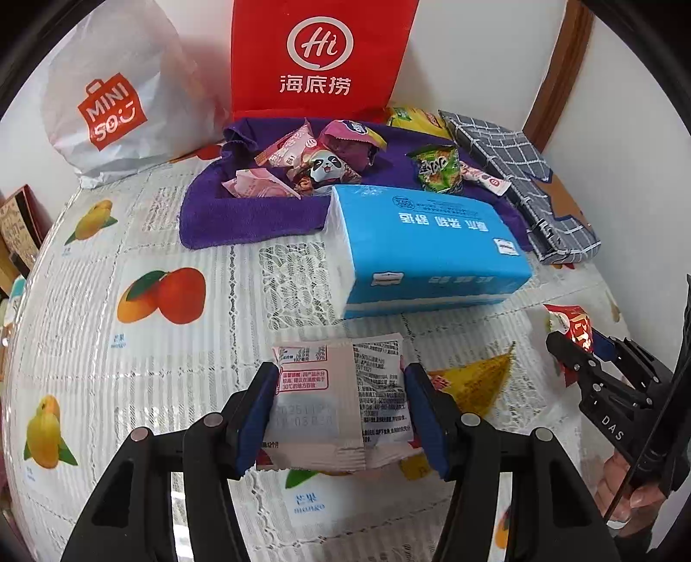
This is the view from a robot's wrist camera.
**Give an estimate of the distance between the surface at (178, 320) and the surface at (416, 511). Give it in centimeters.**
~20.4 cm

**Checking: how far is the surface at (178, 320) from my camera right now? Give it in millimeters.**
166 mm, roughly.

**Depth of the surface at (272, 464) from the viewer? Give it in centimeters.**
The depth is 8.0 cm.

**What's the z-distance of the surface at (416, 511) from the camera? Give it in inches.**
Its depth is about 4.7 in.

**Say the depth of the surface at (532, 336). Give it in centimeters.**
I'd say 21.0 cm.

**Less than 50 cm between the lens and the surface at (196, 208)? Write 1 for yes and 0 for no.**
1

